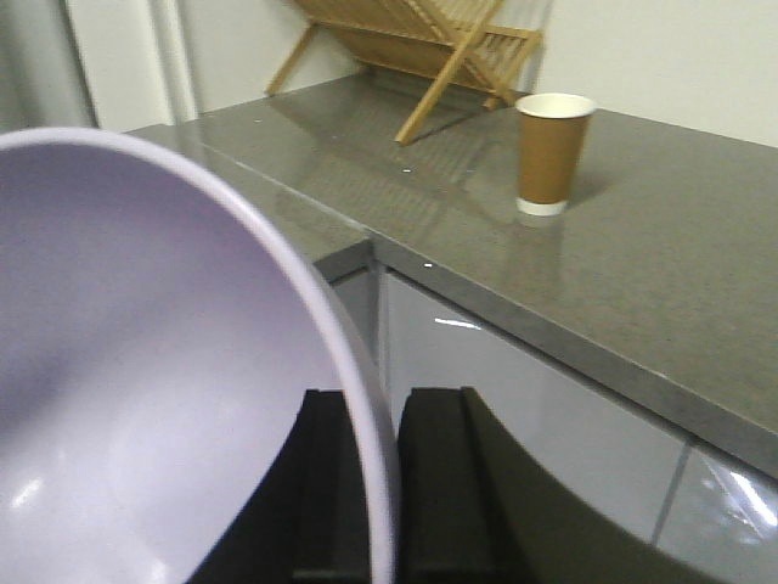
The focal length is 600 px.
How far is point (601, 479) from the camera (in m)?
0.64
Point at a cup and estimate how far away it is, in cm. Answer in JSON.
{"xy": [554, 118], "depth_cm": 69.7}
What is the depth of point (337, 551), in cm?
7.2
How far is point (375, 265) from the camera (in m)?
0.78
